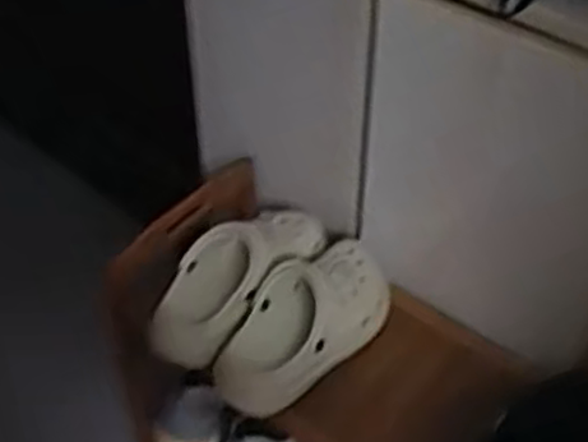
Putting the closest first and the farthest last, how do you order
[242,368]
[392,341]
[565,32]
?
1. [565,32]
2. [242,368]
3. [392,341]

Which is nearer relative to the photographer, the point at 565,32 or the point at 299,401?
the point at 565,32

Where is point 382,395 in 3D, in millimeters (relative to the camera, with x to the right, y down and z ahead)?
(93, 184, 963)

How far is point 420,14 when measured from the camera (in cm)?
78.5

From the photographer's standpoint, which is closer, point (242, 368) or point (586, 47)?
point (586, 47)

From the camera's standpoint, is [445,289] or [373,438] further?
[445,289]

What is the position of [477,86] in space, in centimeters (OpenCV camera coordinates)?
(17.0, -12.5, 85.2)

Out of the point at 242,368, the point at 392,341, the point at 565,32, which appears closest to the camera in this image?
the point at 565,32

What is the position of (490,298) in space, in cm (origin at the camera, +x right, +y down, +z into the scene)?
(23.2, 9.1, 108.3)

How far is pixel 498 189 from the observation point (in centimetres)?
97.0

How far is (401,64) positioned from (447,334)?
333mm

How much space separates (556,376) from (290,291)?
0.283m

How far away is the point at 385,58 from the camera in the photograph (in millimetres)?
831

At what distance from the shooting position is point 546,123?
88.8cm

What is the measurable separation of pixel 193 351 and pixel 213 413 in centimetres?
8.6

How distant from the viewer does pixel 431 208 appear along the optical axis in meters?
1.008

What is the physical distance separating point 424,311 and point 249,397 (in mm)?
232

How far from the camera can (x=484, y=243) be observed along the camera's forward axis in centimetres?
103.0

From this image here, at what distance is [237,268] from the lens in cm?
94.3

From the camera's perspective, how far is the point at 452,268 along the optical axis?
106.4 cm

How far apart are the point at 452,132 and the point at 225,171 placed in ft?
0.903

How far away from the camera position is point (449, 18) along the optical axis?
77.9 cm

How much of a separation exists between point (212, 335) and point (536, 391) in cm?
33.2
